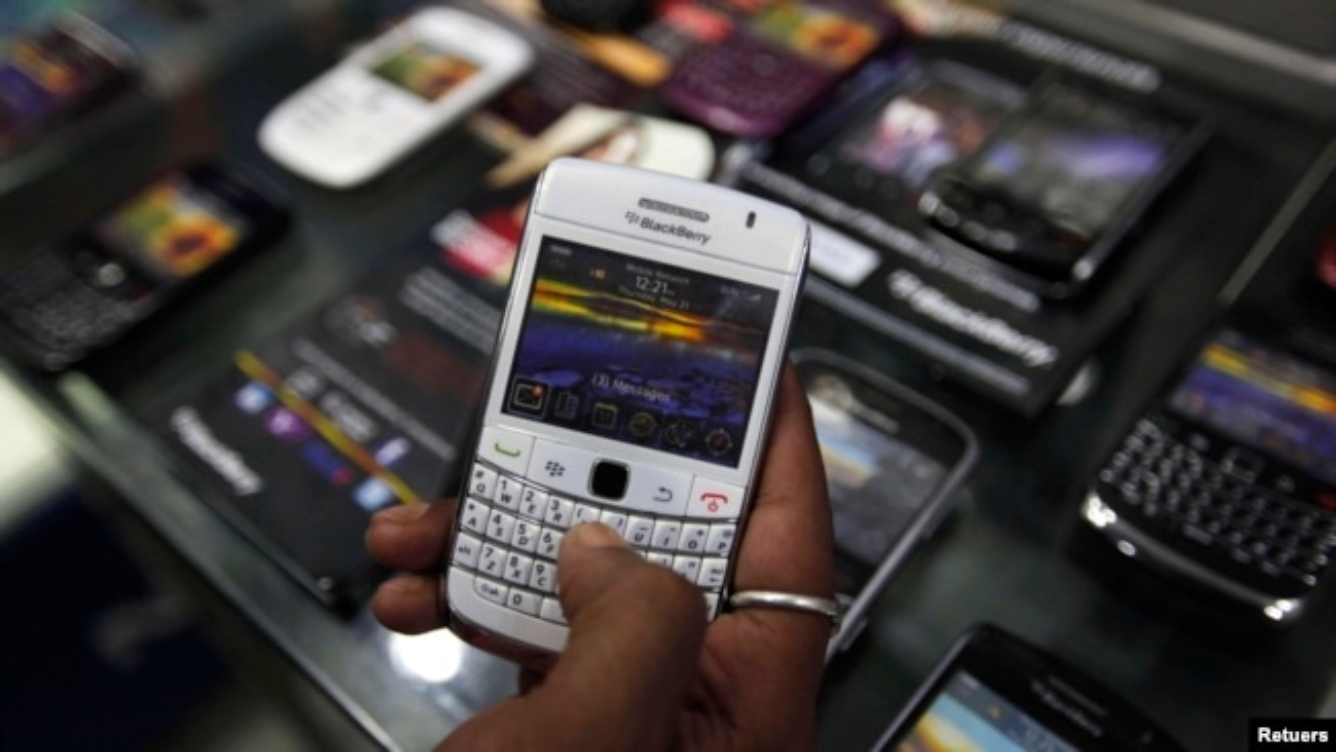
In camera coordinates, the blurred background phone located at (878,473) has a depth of 48 centimetres.
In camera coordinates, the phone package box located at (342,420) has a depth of 50 centimetres.
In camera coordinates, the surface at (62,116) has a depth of 61 centimetres.
